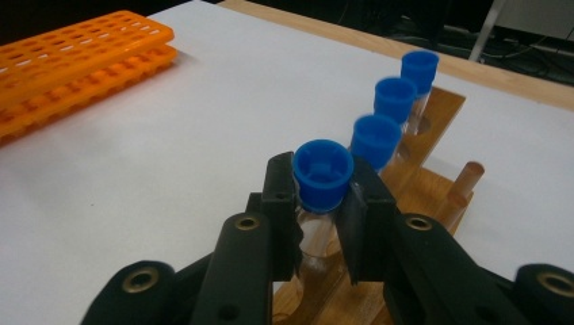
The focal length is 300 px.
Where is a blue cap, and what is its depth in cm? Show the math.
Pixel: (324, 165)
Endpoints: (316, 139), (333, 208)
Span in pixels = sqrt((333 - 316)^2 + (208 - 139)^2) = 71 px
Real span ≈ 2.0 cm
Depth = focal length * real span / span in pixels = 300 * 2.0 / 71 = 8.5 cm
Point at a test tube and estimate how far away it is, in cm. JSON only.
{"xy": [418, 60], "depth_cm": 13.7}
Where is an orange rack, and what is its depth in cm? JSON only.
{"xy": [67, 67], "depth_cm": 31.4}
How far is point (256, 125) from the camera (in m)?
0.305
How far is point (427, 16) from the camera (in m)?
1.594
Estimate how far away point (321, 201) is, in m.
0.080
